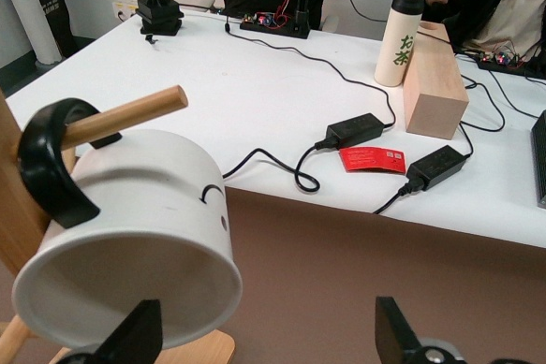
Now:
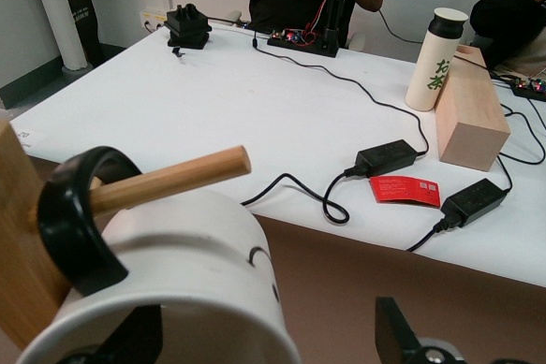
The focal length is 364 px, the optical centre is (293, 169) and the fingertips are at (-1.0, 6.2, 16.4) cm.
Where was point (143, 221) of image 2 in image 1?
[111, 161]
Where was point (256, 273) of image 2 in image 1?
[208, 208]
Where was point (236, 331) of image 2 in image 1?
[190, 261]
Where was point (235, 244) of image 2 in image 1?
[190, 181]
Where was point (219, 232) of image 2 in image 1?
[176, 170]
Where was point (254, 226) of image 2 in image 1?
[209, 166]
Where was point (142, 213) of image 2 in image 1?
[109, 155]
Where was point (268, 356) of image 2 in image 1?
[215, 281]
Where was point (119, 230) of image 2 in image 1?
[88, 167]
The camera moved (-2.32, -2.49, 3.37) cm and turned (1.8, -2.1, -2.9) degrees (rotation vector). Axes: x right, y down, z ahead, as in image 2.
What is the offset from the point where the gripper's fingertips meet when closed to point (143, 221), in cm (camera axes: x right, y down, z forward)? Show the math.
Same point in image 1: (111, 161)
Lens distortion: small
With the camera's turn undone = (111, 161) rotated by (-1.8, 2.1, 2.9) degrees = (128, 164)
Shift in y = 164 − 221 = -57 px
Pixels from centre = 164 − 169 = -5 px
Depth = (focal length × move down − pixels from centre × move ahead) ÷ shift = (364 × (-2.49) − (-5) × 3.37) ÷ (-57) = (-906.36 − (-16.85)) ÷ (-57) = -889.51 ÷ (-57) = 15.6 cm
Right of the camera = (x − centre x) × depth ÷ focal length = (143 − 293) × 15.6 ÷ 364 = -6.4 cm
Down from the camera = (y − centre y) × depth ÷ focal length = (221 − 169) × 15.6 ÷ 364 = 2.2 cm
From the fingertips = (right, down, depth) − fingertips = (-6.4, 2.2, 15.6) − (-1.0, 6.2, 16.4) = (-5.4, -4.0, -0.8) cm
Would closing now pinch that exact spot? no
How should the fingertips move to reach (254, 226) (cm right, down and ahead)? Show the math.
Same point in image 1: (209, 166)
Lens distortion: small
With the camera's turn undone = (209, 166) rotated by (-1.8, 2.1, 2.9) degrees = (223, 174)
Shift in y = 174 − 226 = -52 px
Pixels from centre = 174 − 169 = 5 px
Depth = (focal length × move down − pixels from centre × move ahead) ÷ shift = (364 × (-2.49) − 5 × 3.37) ÷ (-52) = (-906.36 − 16.85) ÷ (-52) = -923.21 ÷ (-52) = 17.8 cm
Right of the camera = (x − centre x) × depth ÷ focal length = (254 − 293) × 17.8 ÷ 364 = -1.9 cm
Down from the camera = (y − centre y) × depth ÷ focal length = (226 − 169) × 17.8 ÷ 364 = 2.8 cm
From the fingertips = (right, down, depth) − fingertips = (-1.9, 2.8, 17.8) − (-1.0, 6.2, 16.4) = (-0.9, -3.4, 1.4) cm
Would closing now pinch that exact spot? no
